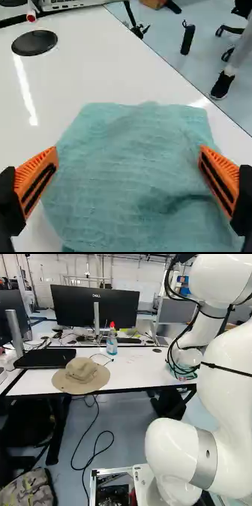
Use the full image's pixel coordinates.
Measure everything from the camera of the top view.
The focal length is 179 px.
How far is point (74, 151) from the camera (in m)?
0.20
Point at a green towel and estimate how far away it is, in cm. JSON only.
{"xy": [135, 179], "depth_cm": 14.8}
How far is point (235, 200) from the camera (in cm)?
11.9
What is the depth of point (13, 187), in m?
0.12
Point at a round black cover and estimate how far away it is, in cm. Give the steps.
Position in the image: (34, 43)
Edges: (11, 48), (57, 37)
Size in the image = √((57 - 11)² + (48 - 37)²) = 47 px
Physical size ≈ 9.1 cm
Depth = focal length · physical size / size in the image = 179 · 9.1 / 47 = 34.7 cm
